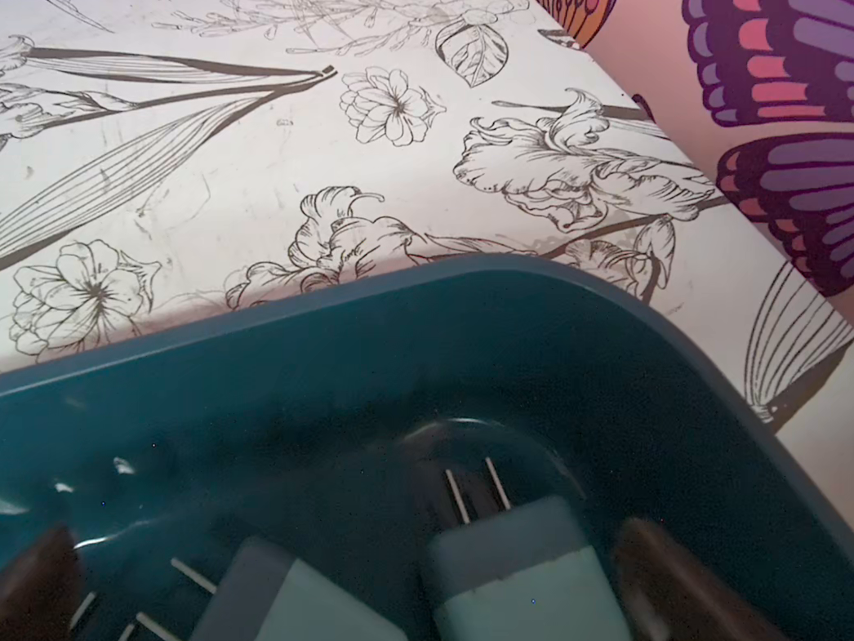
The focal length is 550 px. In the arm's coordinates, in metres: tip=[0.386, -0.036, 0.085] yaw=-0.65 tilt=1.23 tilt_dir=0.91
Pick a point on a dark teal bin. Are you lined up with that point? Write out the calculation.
Dark teal bin: pixel (265, 421)
Going straight down, the gripper lands at: (345, 627)
Offset right in the image ≈ -0.024 m
Offset up in the image ≈ 0.047 m
Image right, in the arm's axes = (cos(yaw), sin(yaw)) = (cos(-0.65), sin(-0.65)) = (0.796, -0.605)
Image up, in the arm's axes = (-sin(yaw), cos(yaw)) = (0.605, 0.796)
Move = offset right × image right + offset up × image up = -0.024 × (0.796, -0.605) + 0.047 × (0.605, 0.796) = (0.009, 0.052) m
Goal = tip + move = (0.386, -0.036) + (0.009, 0.052) = (0.395, 0.016) m
Length of the move = √(0.009² + 0.052²) = 0.053 m
Lined up (within 0.02 m)? 0.053 ≥ 0.02, so no
